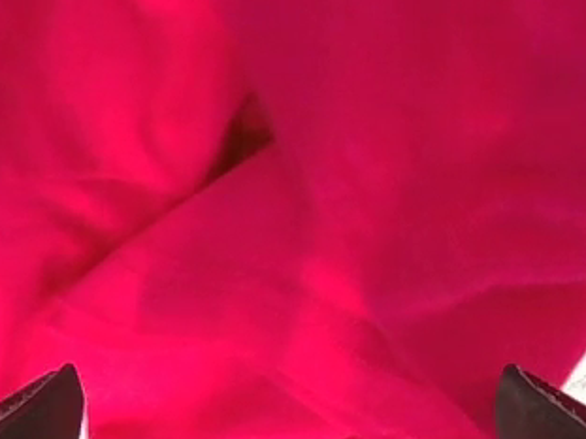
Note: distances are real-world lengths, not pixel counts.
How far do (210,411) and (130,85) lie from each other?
87 mm

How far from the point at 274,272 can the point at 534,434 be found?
0.221 feet

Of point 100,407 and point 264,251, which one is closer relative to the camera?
point 264,251

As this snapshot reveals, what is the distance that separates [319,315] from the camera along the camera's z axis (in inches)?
6.51

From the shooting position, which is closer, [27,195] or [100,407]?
[27,195]

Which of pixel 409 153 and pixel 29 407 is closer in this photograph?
pixel 29 407

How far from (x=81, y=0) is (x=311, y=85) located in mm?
54

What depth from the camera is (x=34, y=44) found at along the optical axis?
16.8 cm

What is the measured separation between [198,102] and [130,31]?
0.070 ft

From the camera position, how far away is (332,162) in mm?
158

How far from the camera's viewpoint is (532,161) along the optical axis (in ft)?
0.494

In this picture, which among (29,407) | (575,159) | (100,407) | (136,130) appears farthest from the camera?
(100,407)

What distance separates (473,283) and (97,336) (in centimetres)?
9.2

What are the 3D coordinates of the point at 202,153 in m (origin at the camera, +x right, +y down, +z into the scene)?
(-0.020, -0.015, 0.169)

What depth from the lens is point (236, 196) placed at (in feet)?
0.548

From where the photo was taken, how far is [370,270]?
0.158m

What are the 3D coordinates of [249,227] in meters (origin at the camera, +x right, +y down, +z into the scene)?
(-0.010, 0.002, 0.166)

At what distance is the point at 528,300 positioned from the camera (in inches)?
6.23

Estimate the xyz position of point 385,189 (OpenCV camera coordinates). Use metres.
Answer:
(0.019, -0.006, 0.156)

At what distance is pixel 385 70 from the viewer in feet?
0.505

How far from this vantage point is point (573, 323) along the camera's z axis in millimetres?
162

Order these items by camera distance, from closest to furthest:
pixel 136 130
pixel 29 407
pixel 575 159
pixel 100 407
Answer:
pixel 29 407 → pixel 575 159 → pixel 136 130 → pixel 100 407

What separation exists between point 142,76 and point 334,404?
86mm
